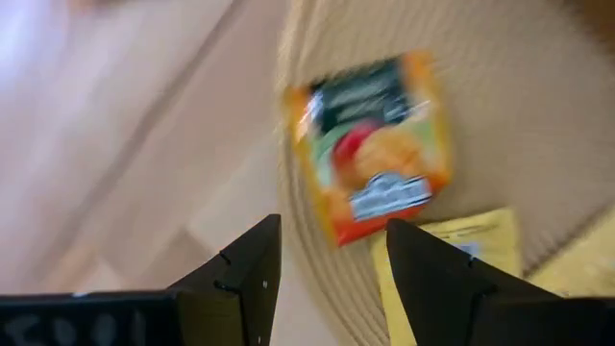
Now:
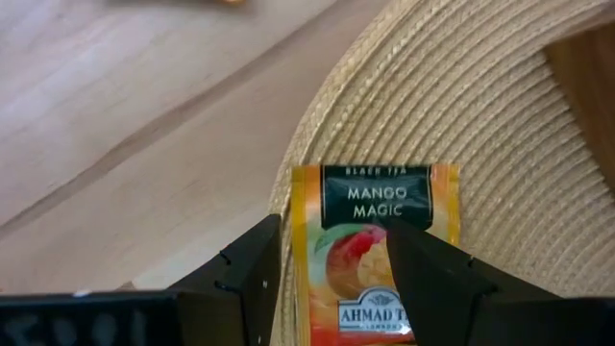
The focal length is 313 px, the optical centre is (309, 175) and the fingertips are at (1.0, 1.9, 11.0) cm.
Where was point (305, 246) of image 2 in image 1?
[308, 159]
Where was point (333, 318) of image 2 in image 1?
[348, 211]
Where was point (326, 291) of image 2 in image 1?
[335, 190]
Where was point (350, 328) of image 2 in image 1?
[364, 216]
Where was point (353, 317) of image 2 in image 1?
[364, 206]
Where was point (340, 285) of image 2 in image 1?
[347, 181]
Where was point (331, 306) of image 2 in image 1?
[343, 201]
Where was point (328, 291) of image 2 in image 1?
[337, 190]
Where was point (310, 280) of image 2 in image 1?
[320, 185]
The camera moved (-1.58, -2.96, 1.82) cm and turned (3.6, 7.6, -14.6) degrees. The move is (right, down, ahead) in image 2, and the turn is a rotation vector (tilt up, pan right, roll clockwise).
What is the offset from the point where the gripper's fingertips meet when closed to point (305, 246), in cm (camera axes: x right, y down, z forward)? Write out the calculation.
Match in image 1: (308, 159)
Lens distortion: small
Without the rotation = (308, 159) rotated by (-3.6, -7.6, 14.6) degrees = (268, 173)
Shift in y = 173 - 246 = -73 px
Pixels from centre = 173 - 175 = -2 px
Depth = (focal length · move down - pixels from centre · move ahead) / shift = (313 · (-2.96) - (-2) · 1.82) / (-73) = (-926.48 - (-3.64)) / (-73) = -922.84 / (-73) = 12.6 cm
Right of the camera = (x - centre x) · depth / focal length = (305 - 309) · 12.6 / 313 = -0.2 cm
Down from the camera = (y - centre y) · depth / focal length = (246 - 175) · 12.6 / 313 = 2.9 cm
From the fingertips = (right, down, depth) - fingertips = (-0.2, 2.9, 12.6) - (1.0, 1.9, 11.0) = (-1.2, 1.0, 1.6) cm
If I closed now, would that point be between the fingertips? maybe
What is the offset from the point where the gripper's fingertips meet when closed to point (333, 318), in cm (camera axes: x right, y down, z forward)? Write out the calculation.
Match in image 1: (348, 211)
Lens distortion: small
Without the rotation = (348, 211) rotated by (-3.6, -7.6, 14.6) degrees = (294, 234)
Shift in y = 234 - 318 = -84 px
Pixels from centre = 234 - 175 = 59 px
Depth = (focal length · move down - pixels from centre · move ahead) / shift = (313 · (-2.96) - 59 · 1.82) / (-84) = (-926.48 - 107.38) / (-84) = -1033.86 / (-84) = 12.3 cm
Right of the camera = (x - centre x) · depth / focal length = (333 - 309) · 12.3 / 313 = 0.9 cm
Down from the camera = (y - centre y) · depth / focal length = (318 - 175) · 12.3 / 313 = 5.6 cm
From the fingertips = (right, down, depth) - fingertips = (0.9, 5.6, 12.3) - (1.0, 1.9, 11.0) = (-0.1, 3.7, 1.3) cm
If I closed now, would that point be between the fingertips? no
